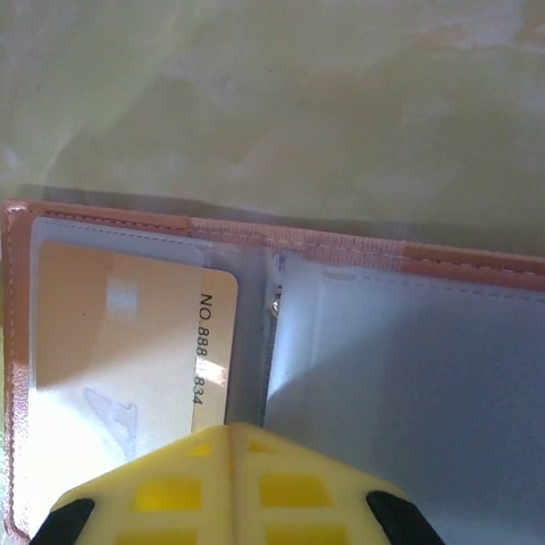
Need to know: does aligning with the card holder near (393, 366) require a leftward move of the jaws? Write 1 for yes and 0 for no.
0
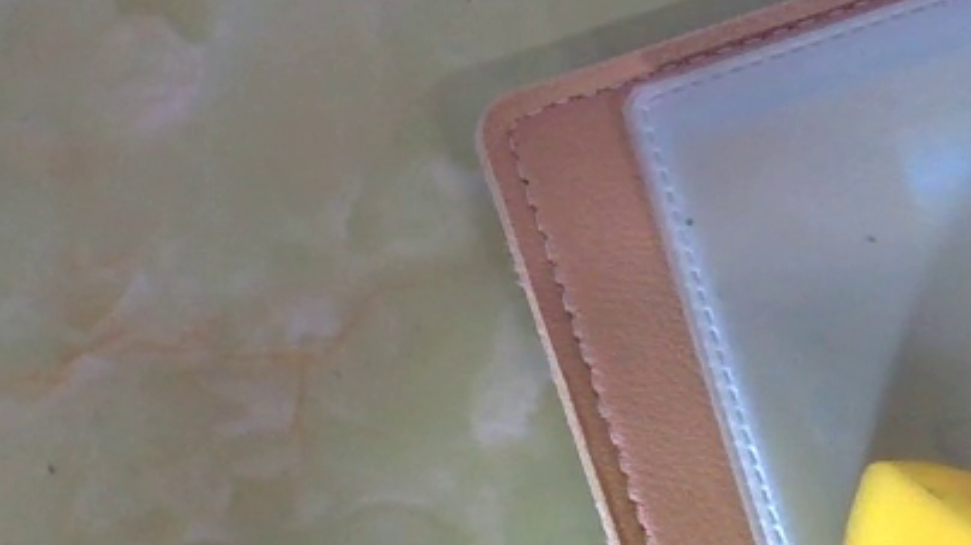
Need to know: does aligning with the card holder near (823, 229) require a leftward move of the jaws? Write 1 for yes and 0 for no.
0
